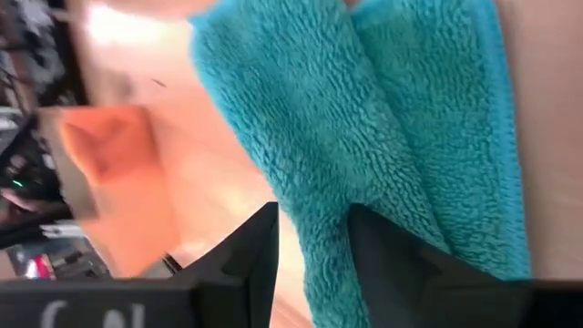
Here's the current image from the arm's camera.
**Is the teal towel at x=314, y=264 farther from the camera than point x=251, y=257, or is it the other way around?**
teal towel at x=314, y=264

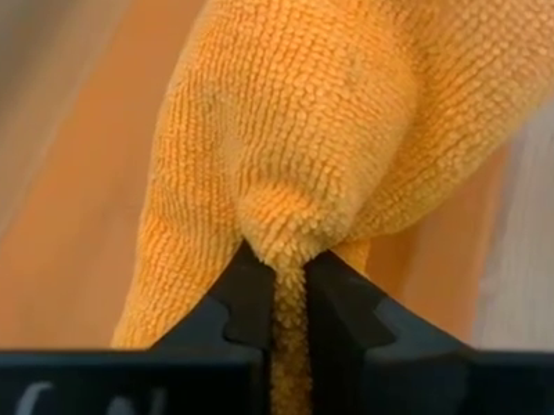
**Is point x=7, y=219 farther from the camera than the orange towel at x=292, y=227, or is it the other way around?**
point x=7, y=219

